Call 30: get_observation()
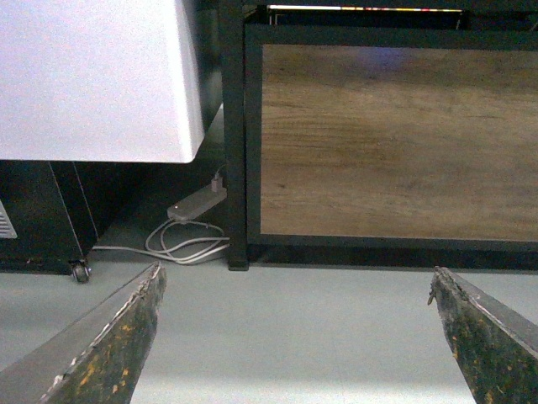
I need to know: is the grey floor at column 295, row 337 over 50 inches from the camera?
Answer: No
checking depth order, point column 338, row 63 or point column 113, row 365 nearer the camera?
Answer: Point column 113, row 365 sits closer.
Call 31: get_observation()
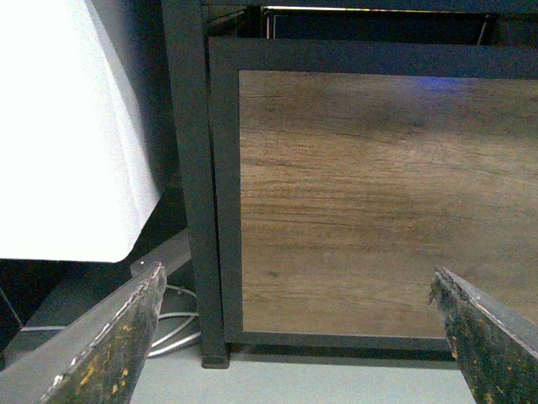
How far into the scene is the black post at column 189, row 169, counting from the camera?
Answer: Maybe 14.7 inches.
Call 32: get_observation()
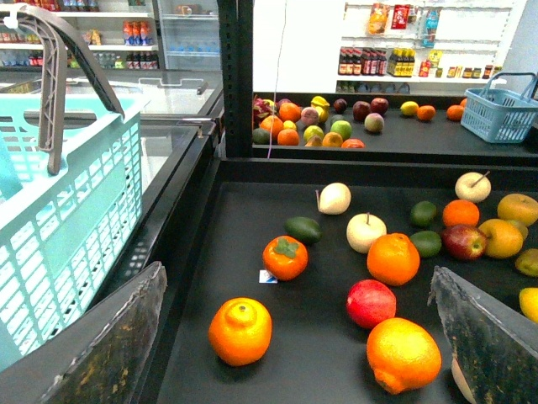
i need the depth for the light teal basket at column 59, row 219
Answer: It's 11.3 inches away.
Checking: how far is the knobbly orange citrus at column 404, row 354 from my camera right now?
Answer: I'd estimate 17.5 inches.
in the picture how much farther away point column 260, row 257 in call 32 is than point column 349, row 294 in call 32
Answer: Looks like 5.7 inches.
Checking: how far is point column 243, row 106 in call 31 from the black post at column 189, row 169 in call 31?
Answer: Close to 3.7 inches.
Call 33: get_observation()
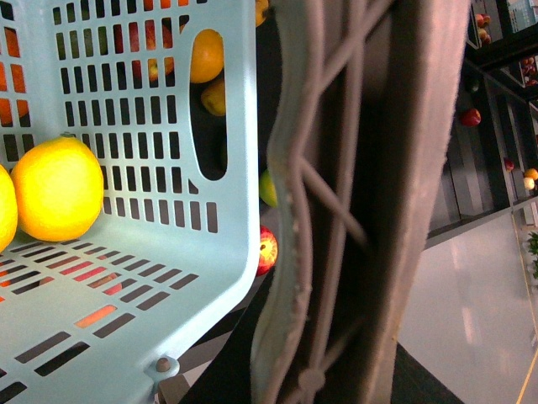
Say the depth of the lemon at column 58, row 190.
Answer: 9.2 inches, roughly.
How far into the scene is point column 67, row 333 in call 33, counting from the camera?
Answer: Point column 67, row 333 in call 33 sits about 6.8 inches away.
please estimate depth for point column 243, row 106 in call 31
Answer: It's roughly 13.2 inches from the lens.
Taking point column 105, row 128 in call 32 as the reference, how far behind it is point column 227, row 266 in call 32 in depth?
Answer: 12.8 inches, approximately.
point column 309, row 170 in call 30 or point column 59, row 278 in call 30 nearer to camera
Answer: Point column 309, row 170 in call 30 is closest.
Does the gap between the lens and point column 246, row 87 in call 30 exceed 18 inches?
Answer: Yes
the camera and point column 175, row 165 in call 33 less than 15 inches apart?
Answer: Yes
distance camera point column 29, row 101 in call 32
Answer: I'd say 19.1 inches.
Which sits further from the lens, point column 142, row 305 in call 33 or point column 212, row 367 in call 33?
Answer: I think point column 142, row 305 in call 33.
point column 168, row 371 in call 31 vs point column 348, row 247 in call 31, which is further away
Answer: Point column 168, row 371 in call 31.
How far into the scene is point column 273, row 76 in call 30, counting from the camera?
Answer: Looks like 23.2 inches.
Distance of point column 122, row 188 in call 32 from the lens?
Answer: That's 16.8 inches.
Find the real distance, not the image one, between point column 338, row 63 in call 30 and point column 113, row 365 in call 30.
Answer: roughly 23.4 inches
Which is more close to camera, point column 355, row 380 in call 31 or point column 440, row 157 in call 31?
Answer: Point column 440, row 157 in call 31 is closer.
